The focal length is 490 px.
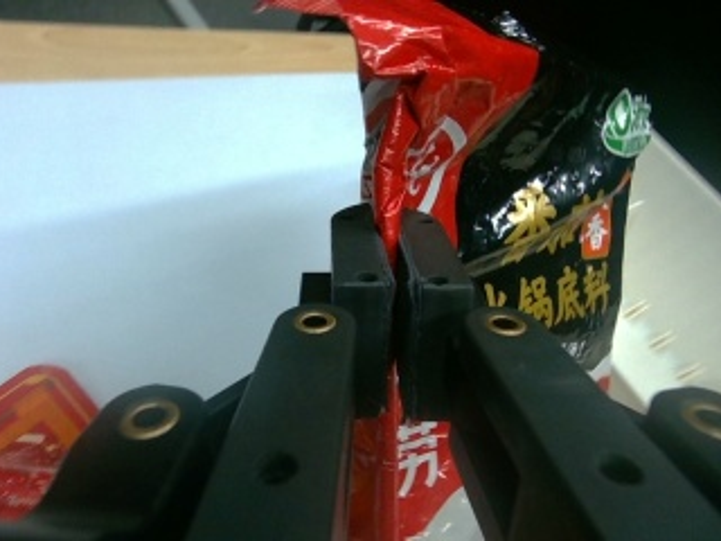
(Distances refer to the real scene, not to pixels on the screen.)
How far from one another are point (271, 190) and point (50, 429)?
157mm

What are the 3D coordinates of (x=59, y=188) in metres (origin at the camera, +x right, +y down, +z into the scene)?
(-0.131, -0.036, 0.209)

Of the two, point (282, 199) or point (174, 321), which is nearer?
point (174, 321)

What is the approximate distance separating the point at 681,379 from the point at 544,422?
0.32 m

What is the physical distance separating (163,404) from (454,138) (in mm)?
92

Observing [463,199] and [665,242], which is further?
[665,242]

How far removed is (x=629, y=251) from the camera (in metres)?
0.33

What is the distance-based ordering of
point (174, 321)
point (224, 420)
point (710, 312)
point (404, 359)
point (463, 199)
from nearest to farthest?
point (224, 420) < point (404, 359) < point (463, 199) < point (174, 321) < point (710, 312)

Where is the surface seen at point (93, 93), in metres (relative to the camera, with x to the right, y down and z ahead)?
(-0.139, -0.092, 0.249)

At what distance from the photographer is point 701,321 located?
30.9cm

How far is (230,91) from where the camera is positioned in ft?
0.99

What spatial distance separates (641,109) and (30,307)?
0.22m

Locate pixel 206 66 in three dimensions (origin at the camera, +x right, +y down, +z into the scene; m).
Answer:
(-0.104, -0.138, 0.326)

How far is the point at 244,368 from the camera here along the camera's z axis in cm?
19.9

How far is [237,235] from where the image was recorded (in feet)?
0.78

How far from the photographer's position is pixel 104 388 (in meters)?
0.17

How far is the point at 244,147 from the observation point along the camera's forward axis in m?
0.28

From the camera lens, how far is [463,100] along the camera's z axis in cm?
11.6

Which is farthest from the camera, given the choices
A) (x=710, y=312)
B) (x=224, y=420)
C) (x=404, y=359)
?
(x=710, y=312)

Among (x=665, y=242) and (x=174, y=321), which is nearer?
(x=174, y=321)

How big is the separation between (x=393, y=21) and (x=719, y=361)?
0.32m

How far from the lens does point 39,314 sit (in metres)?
0.17

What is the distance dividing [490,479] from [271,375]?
1.41 inches
